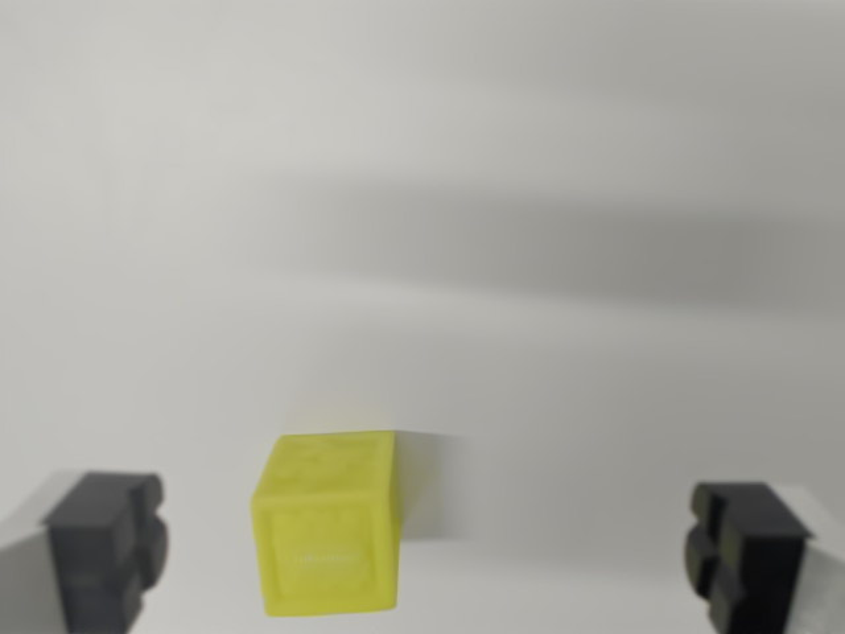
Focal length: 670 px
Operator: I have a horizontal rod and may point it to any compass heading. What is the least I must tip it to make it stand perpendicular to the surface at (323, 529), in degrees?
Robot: 89
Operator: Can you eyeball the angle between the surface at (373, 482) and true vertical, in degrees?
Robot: 2
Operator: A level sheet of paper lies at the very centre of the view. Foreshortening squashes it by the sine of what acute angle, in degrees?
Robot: 73
